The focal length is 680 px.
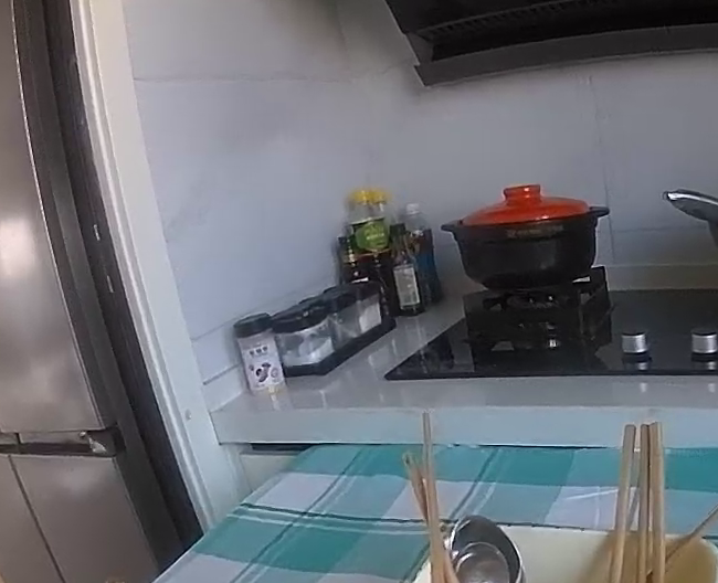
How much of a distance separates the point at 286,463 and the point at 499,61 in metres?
0.759

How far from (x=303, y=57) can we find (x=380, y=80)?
17.6cm

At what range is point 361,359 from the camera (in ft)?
3.451

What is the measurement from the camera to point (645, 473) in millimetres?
337

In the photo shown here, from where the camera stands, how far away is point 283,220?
3.849 feet

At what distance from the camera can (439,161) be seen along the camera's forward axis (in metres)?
1.328

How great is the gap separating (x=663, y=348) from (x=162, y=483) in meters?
0.737

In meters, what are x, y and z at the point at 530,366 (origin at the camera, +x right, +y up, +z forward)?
(0.218, -0.093, 0.842)

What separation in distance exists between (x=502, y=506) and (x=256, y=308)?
58.8cm

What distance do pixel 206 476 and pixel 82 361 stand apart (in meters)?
0.281

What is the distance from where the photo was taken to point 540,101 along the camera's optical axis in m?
1.204

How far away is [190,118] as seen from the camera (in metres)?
1.000

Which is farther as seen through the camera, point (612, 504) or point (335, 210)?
point (335, 210)

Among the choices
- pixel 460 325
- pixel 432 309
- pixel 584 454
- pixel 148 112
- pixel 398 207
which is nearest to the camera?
pixel 584 454

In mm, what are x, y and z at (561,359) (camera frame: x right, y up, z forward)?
(260, -84, 847)

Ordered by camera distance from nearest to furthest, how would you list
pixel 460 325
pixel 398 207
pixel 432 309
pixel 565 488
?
pixel 565 488 < pixel 460 325 < pixel 432 309 < pixel 398 207

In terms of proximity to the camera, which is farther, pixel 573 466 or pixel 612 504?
pixel 573 466

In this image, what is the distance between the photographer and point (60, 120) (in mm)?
879

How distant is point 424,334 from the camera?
1.119 m

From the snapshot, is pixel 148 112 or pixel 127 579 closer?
pixel 148 112

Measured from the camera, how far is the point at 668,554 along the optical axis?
1.026 feet

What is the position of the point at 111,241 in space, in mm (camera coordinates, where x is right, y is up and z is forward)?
(-340, 85, 896)

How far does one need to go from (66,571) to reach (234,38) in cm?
110.0
